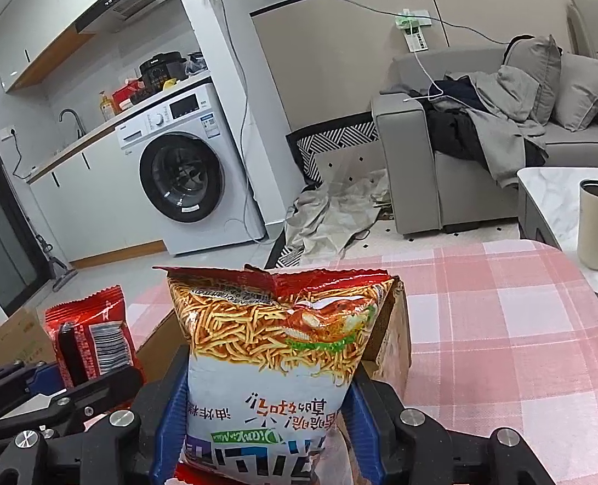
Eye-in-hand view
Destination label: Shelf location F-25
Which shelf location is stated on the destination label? Shelf location F-25
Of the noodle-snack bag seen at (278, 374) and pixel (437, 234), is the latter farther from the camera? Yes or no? Yes
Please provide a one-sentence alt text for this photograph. A robotic gripper holds a packaged snack in a living space with household furnishings behind it.
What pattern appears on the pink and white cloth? A checked (plaid) pattern
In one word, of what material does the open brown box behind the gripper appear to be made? Cardboard
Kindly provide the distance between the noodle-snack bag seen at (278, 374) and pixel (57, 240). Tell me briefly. Just about 3.01 m.
